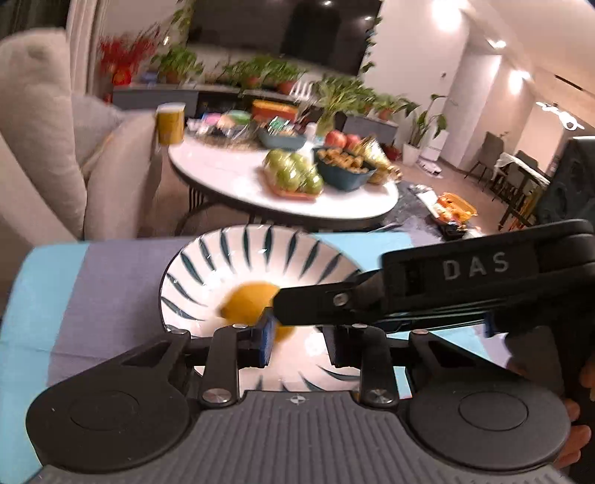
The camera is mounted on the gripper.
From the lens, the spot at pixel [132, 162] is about 56.6 cm away.
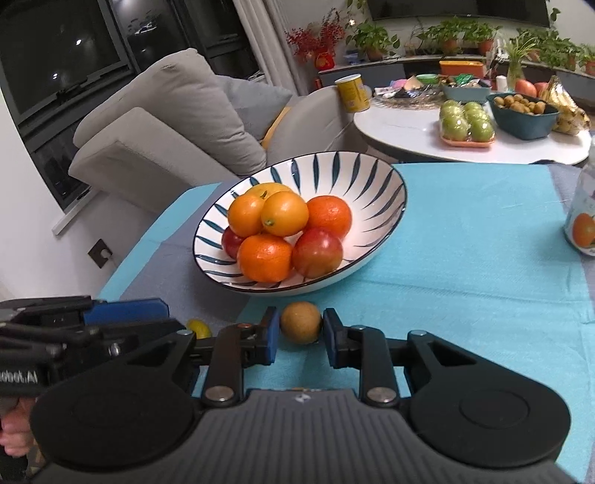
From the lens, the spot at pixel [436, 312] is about 15.0 cm away.
